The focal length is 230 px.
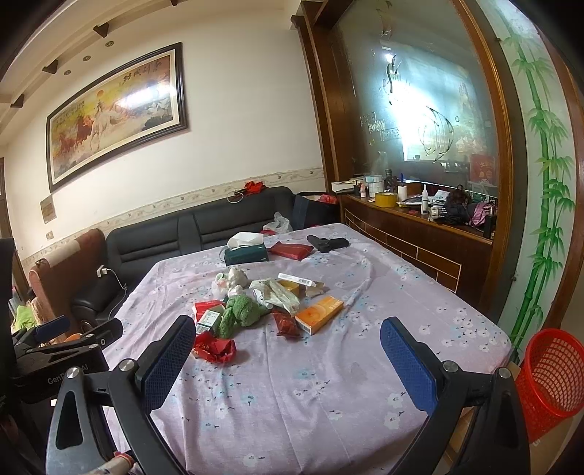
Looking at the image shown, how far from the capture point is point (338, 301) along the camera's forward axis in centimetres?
45.7

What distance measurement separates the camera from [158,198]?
178.8 centimetres

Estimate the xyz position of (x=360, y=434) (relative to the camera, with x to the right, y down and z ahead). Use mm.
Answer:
(90, 228, 203)

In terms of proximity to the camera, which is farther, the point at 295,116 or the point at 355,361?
the point at 295,116

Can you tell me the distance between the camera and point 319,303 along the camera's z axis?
18.24 inches

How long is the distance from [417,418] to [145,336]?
57.2 cm

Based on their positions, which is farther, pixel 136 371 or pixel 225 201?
pixel 225 201

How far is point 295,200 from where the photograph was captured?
1.646 metres

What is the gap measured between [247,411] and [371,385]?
0.612 ft

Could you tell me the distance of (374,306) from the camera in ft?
1.484

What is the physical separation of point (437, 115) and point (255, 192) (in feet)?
4.910

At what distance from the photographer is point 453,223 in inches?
22.60

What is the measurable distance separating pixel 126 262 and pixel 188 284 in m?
1.455

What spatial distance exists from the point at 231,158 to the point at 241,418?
76.36 inches

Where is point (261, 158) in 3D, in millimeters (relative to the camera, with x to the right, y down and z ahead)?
(-238, -842, 1856)

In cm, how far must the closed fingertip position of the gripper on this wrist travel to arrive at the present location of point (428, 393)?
8.9

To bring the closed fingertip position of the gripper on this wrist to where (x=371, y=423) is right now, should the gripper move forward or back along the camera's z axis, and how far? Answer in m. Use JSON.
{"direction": "forward", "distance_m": 0.084}

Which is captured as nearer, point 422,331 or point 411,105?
point 422,331

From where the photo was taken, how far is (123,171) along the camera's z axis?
161.2cm

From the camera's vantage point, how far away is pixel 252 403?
27.7 cm

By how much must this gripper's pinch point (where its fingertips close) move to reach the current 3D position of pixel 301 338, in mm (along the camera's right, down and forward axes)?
(24, 125, 276)

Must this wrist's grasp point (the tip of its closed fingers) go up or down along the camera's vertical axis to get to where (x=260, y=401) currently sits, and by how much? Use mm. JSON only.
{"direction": "down", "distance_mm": 185}

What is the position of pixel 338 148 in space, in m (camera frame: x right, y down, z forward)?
(0.354, -0.729, 1.424)

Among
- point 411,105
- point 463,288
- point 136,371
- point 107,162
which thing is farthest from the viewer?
point 107,162

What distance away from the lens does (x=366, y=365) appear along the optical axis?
31.3 centimetres

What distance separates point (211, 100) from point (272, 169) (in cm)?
88.7

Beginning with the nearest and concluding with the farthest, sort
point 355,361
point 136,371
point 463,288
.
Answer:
1. point 136,371
2. point 355,361
3. point 463,288
